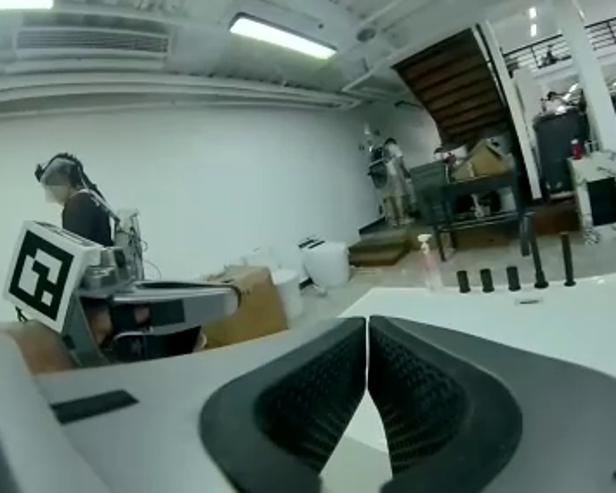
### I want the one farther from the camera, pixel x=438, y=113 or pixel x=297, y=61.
Pixel x=438, y=113 sits farther back.

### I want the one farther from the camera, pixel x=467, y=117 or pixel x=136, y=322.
Pixel x=467, y=117 sits farther back.

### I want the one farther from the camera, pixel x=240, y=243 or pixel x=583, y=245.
Pixel x=240, y=243 sits farther back.

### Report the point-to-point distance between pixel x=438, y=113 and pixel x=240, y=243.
That's roughly 4.00 m.

